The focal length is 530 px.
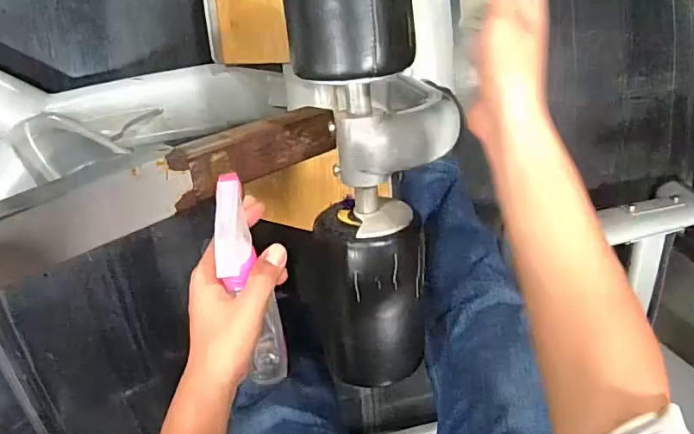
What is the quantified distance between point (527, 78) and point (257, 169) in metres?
0.315

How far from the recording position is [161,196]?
477 millimetres

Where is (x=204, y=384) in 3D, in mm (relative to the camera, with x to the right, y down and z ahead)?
(-105, 127, 374)

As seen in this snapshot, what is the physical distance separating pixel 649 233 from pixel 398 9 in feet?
2.882

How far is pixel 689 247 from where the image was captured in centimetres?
123.1

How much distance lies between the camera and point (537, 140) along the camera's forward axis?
1.091 feet

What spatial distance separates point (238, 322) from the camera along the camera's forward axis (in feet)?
1.243

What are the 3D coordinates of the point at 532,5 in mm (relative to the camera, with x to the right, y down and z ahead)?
(140, -153, 353)

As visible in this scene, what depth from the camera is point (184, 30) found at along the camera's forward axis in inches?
33.75

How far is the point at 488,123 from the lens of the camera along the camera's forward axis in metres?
0.356

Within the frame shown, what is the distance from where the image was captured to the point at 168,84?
814 millimetres

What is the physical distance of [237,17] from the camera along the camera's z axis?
76.0 centimetres

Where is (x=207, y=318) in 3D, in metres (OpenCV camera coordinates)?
(-0.106, 0.079, 0.392)

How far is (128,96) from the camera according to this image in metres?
0.813
